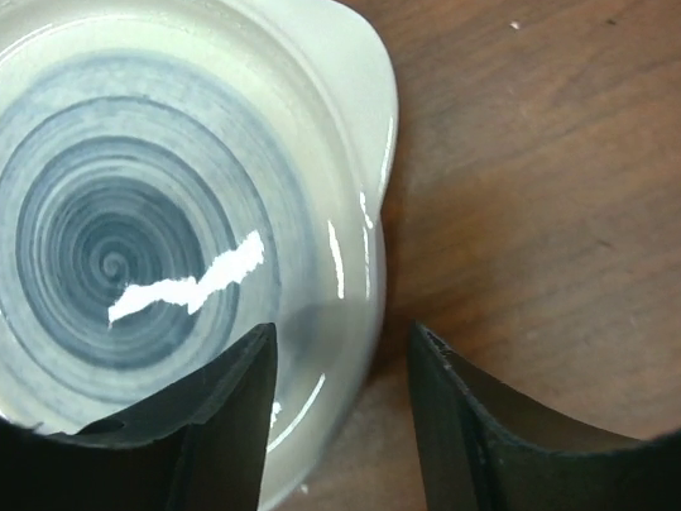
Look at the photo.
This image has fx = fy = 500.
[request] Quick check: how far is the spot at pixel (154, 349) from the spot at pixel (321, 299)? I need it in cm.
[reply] 6.2
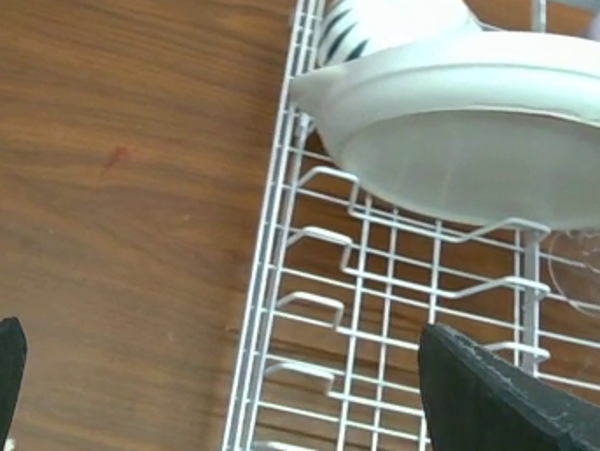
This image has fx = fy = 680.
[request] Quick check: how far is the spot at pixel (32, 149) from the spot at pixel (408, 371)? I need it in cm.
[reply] 28.2
